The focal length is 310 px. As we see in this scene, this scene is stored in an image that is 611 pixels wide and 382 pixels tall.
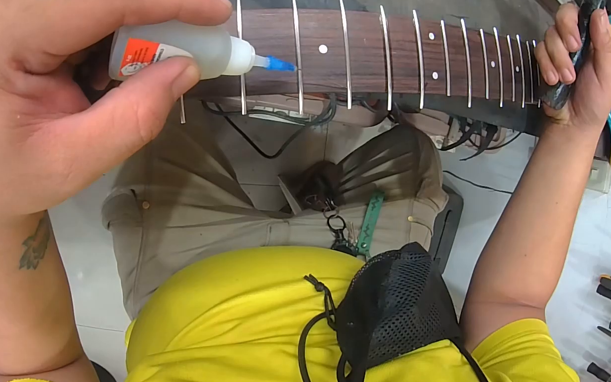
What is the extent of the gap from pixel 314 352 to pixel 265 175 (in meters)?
0.784

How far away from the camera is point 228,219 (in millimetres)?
401

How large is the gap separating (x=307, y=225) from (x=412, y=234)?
0.179 m

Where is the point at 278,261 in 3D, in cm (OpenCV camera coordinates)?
(-2.9, 7.7, 32.6)

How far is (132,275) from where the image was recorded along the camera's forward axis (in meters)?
0.352

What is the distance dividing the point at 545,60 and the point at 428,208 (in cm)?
35.2

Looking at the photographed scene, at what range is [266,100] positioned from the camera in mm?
526

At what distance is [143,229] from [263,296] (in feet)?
0.586

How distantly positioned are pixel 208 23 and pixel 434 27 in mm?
163

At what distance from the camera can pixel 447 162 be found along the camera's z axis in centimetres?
87.2

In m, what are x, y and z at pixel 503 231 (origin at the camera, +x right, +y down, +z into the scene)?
(0.227, 0.051, 0.297)

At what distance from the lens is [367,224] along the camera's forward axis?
1.508 ft

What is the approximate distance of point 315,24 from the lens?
158mm

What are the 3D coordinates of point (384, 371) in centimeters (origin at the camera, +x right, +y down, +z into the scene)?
(5.8, 13.4, 19.1)

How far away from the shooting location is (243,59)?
0.123 m

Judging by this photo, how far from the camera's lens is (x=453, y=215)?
0.925 m

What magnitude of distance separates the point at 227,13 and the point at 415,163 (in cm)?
47.1

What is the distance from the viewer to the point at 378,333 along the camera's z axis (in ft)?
0.658
